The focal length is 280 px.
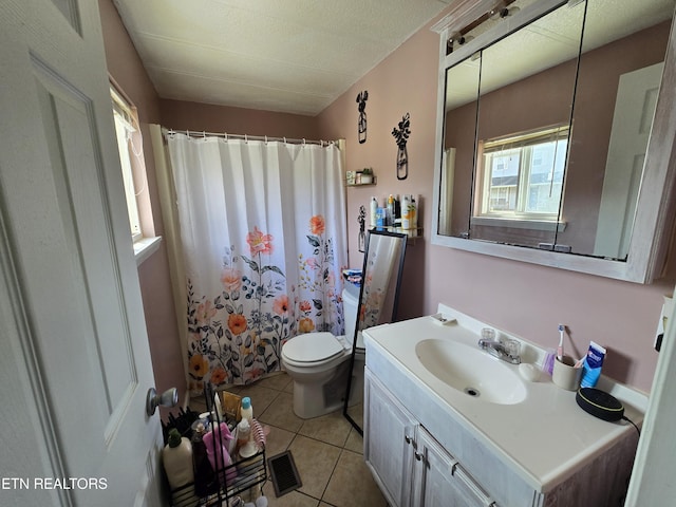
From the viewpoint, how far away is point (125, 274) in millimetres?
675

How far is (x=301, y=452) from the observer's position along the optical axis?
168cm

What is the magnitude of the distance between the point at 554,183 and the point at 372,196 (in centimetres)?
118

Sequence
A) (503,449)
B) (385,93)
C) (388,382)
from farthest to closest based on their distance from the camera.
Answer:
1. (385,93)
2. (388,382)
3. (503,449)

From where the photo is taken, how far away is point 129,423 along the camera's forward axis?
0.61 metres

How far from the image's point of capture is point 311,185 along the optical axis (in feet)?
7.72

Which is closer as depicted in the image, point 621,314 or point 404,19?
point 621,314

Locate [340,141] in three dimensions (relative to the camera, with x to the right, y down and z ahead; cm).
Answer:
(2, -94, 234)

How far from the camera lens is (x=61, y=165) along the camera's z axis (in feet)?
1.53

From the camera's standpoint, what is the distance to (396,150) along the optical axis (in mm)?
1729

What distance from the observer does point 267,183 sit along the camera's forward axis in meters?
2.21

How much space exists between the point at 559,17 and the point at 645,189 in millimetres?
649

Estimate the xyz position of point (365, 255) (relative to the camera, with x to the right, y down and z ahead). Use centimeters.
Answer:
(19, 1, 195)

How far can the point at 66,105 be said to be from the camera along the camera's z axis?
49cm

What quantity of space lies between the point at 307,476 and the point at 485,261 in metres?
1.47

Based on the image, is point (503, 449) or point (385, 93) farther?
point (385, 93)

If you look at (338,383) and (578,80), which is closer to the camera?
(578,80)

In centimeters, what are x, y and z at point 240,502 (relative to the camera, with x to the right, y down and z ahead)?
(-34, 87, 98)

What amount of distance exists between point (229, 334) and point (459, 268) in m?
1.76

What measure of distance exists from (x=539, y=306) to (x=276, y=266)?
1779 mm

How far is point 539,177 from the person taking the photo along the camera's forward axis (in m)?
1.03

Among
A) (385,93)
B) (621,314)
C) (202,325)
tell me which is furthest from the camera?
(202,325)

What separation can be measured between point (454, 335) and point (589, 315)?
20.2 inches
